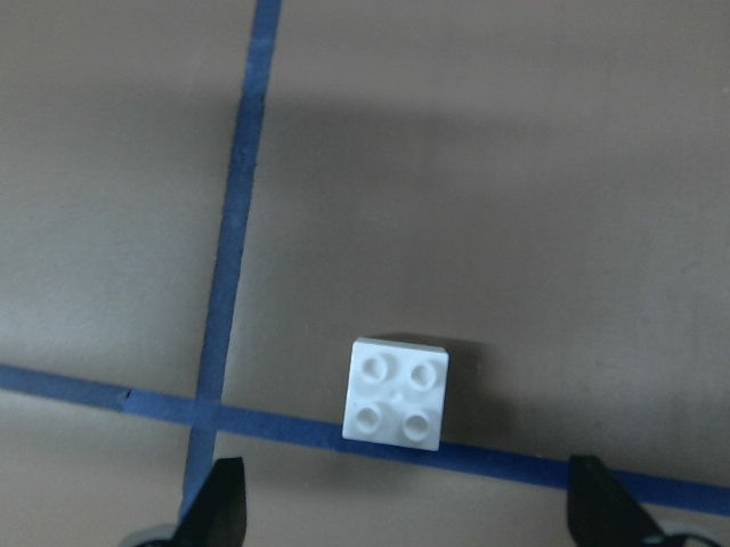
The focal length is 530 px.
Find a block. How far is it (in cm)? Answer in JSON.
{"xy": [396, 386], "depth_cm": 16.5}
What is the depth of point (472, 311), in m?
0.174
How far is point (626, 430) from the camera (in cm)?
16.9
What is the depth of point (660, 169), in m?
0.171
